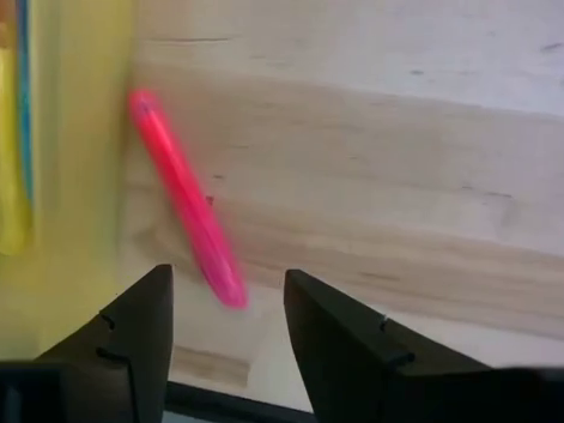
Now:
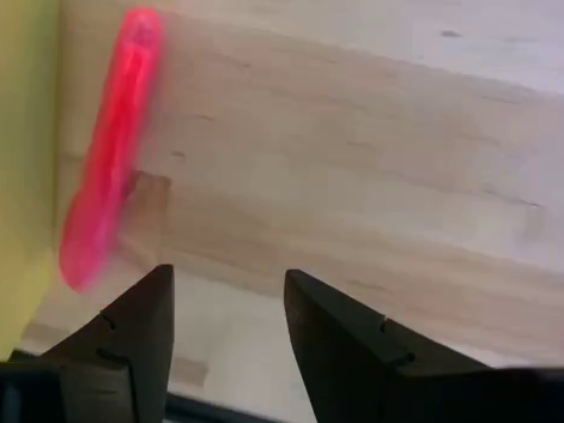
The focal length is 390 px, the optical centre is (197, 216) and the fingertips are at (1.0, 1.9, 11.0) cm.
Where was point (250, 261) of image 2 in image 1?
[284, 263]
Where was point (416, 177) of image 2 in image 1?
[407, 181]
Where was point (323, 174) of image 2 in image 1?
[334, 184]
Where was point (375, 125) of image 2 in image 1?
[368, 142]
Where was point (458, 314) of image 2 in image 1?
[465, 296]
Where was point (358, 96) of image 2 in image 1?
[352, 121]
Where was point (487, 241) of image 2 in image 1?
[473, 229]
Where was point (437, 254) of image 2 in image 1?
[436, 244]
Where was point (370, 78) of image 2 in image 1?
[360, 107]
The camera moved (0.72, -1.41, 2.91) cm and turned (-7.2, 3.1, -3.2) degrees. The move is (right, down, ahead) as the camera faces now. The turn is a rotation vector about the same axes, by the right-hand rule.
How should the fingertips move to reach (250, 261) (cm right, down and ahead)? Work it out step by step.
Match in image 1: (284, 263)
Lens distortion: small
With the camera's turn undone = (284, 263) rotated by (7.2, -3.1, 3.2) degrees = (260, 218)
Parallax in y = 218 − 261 = -43 px
Pixels from centre = 218 − 216 = 2 px
Depth = (focal length × move down − pixels from centre × move ahead) / parallax = (390 × (-1.41) − 2 × 2.91) / (-43) = (-549.9 − 5.82) / (-43) = -555.72 / (-43) = 12.9 cm
Right of the camera = (x − centre x) × depth / focal length = (250 − 197) × 12.9 / 390 = 1.8 cm
Down from the camera = (y − centre y) × depth / focal length = (261 − 216) × 12.9 / 390 = 1.5 cm
Offset = (right, down, depth) − fingertips = (1.8, 1.5, 12.9) − (1.0, 1.9, 11.0) = (0.8, -0.4, 1.9) cm
Between the fingers? no
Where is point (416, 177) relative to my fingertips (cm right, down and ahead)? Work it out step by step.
Match in image 1: (407, 181)
Lens distortion: small
With the camera's turn undone = (407, 181) rotated by (7.2, -3.1, 3.2) degrees = (387, 144)
Parallax in y = 144 − 177 = -33 px
Pixels from centre = 144 − 216 = -72 px
Depth = (focal length × move down − pixels from centre × move ahead) / parallax = (390 × (-1.41) − (-72) × 2.91) / (-33) = (-549.9 − (-209.52)) / (-33) = -340.38 / (-33) = 10.3 cm
Right of the camera = (x − centre x) × depth / focal length = (416 − 197) × 10.3 / 390 = 5.8 cm
Down from the camera = (y − centre y) × depth / focal length = (177 − 216) × 10.3 / 390 = -1.0 cm
Offset = (right, down, depth) − fingertips = (5.8, -1.0, 10.3) − (1.0, 1.9, 11.0) = (4.8, -2.9, -0.7) cm
Between the fingers? no
